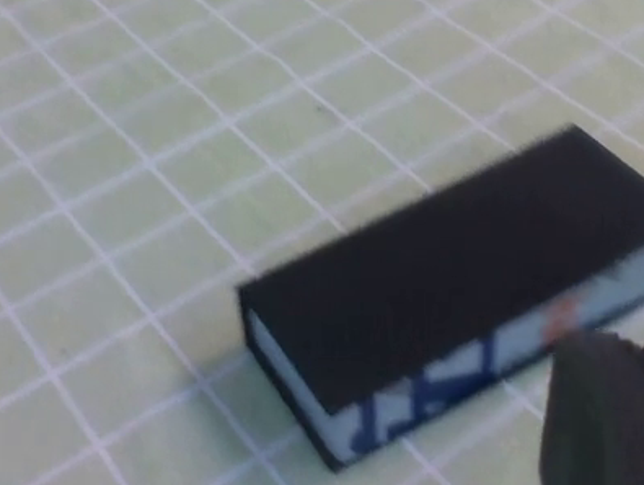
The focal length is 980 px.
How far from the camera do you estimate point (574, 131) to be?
43.0cm

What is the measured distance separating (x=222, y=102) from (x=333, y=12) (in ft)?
0.31

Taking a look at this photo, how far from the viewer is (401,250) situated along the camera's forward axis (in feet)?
1.27

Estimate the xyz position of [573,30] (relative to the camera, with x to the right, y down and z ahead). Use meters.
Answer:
(0.133, -0.113, 0.534)

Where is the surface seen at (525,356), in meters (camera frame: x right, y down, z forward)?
(0.078, 0.044, 0.392)

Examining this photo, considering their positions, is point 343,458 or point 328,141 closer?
point 343,458

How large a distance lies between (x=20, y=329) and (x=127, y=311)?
0.149 feet

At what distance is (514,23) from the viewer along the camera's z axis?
0.54m

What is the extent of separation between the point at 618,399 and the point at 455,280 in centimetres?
28.4

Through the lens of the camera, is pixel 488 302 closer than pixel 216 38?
Yes

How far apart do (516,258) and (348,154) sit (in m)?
0.12

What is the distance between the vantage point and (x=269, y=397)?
1.267 ft

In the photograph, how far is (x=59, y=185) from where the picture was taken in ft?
1.52

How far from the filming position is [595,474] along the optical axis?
8.1 cm

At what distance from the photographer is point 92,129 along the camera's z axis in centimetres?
49.0

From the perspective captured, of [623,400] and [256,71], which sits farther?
[256,71]

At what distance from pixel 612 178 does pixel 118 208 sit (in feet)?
0.71

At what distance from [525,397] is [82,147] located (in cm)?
24.2

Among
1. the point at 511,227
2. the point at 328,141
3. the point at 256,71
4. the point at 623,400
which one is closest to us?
the point at 623,400

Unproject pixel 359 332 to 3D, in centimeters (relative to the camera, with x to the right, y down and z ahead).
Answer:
(1.4, 3.3, 36.2)

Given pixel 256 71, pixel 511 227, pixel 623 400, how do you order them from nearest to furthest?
pixel 623 400 → pixel 511 227 → pixel 256 71

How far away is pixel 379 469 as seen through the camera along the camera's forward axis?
366 millimetres

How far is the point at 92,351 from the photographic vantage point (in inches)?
15.81
